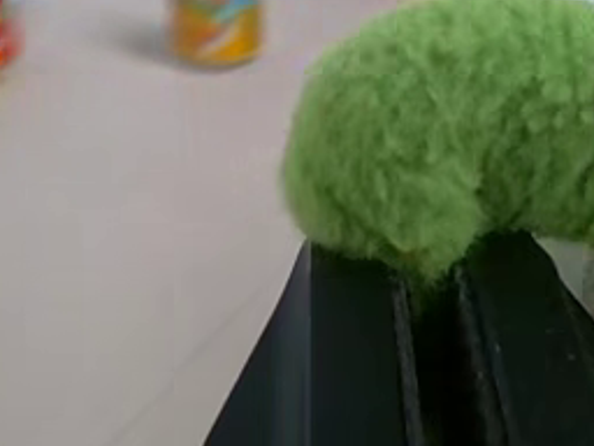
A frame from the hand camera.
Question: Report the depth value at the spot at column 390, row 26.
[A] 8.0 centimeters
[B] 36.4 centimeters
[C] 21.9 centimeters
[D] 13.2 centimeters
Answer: [A] 8.0 centimeters

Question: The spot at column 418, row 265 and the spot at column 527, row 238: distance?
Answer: 1.1 centimeters

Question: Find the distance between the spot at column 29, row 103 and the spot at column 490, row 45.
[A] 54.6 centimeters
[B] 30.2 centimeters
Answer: [A] 54.6 centimeters

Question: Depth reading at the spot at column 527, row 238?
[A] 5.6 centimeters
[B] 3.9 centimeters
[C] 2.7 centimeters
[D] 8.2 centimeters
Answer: [D] 8.2 centimeters

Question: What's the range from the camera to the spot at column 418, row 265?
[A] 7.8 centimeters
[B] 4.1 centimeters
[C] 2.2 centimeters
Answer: [A] 7.8 centimeters

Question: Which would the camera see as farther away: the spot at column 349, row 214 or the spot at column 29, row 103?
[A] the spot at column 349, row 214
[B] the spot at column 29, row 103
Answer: [B] the spot at column 29, row 103

